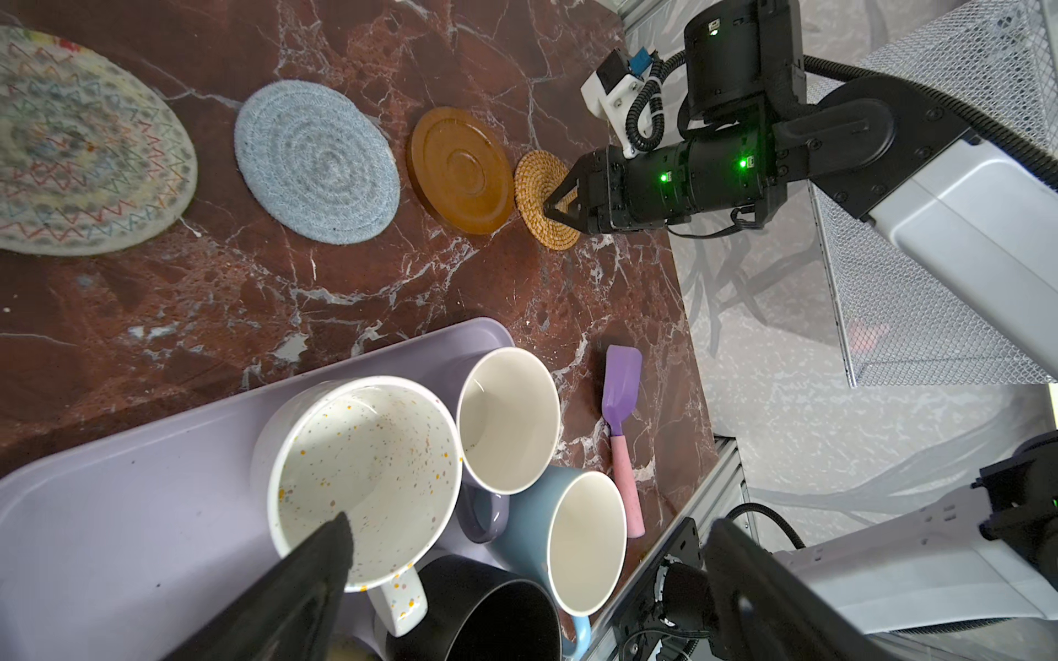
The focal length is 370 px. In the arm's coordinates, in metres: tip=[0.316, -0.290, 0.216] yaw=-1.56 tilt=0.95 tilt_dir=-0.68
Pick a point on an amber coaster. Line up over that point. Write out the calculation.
Amber coaster: at (457, 159)
Going straight down, the gripper lands at: (317, 467)
Gap right in the picture ≈ 0.089 m
Gap up in the picture ≈ 0.244 m
Picture right, in the arm's axes = (cos(yaw), sin(yaw)) = (cos(-1.56), sin(-1.56)) = (0.011, -1.000)
Picture up, in the arm's axes = (-sin(yaw), cos(yaw)) = (1.000, 0.011)
Move = gap right × picture right + gap up × picture up = 0.089 × (0.011, -1.000) + 0.244 × (1.000, 0.011) = (0.245, -0.086) m
Target = tip + move = (0.316, -0.290) + (0.245, -0.086) = (0.561, -0.376) m
Length of the move = √(0.245² + (-0.086)²) = 0.260 m
Lined up to begin with (within 0.02 m)? 0.260 ≥ 0.02, so no
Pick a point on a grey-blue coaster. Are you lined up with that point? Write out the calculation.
Grey-blue coaster: at (314, 157)
Going straight down, the gripper lands at: (317, 467)
Gap right in the picture ≈ -0.023 m
Gap up in the picture ≈ 0.195 m
Picture right, in the arm's axes = (cos(yaw), sin(yaw)) = (cos(-1.56), sin(-1.56)) = (0.011, -1.000)
Picture up, in the arm's axes = (-sin(yaw), cos(yaw)) = (1.000, 0.011)
Move = gap right × picture right + gap up × picture up = -0.023 × (0.011, -1.000) + 0.195 × (1.000, 0.011) = (0.195, 0.025) m
Target = tip + move = (0.316, -0.290) + (0.195, 0.025) = (0.511, -0.265) m
Length of the move = √(0.195² + 0.025²) = 0.197 m
Lined up (within 0.02 m)? 0.197 ≥ 0.02, so no
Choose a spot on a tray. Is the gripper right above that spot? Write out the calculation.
Tray: at (134, 529)
Going straight down, the gripper lands at: (317, 467)
Gap right in the picture ≈ -0.079 m
Gap up in the picture ≈ -0.021 m
Picture right, in the arm's axes = (cos(yaw), sin(yaw)) = (cos(-1.56), sin(-1.56)) = (0.011, -1.000)
Picture up, in the arm's axes = (-sin(yaw), cos(yaw)) = (1.000, 0.011)
Move = gap right × picture right + gap up × picture up = -0.079 × (0.011, -1.000) + (-0.021) × (1.000, 0.011) = (-0.022, 0.079) m
Target = tip + move = (0.316, -0.290) + (-0.022, 0.079) = (0.294, -0.211) m
Length of the move = √((-0.022)² + 0.079²) = 0.082 m
Lined up (within 0.02 m)? 0.082 ≥ 0.02, so no
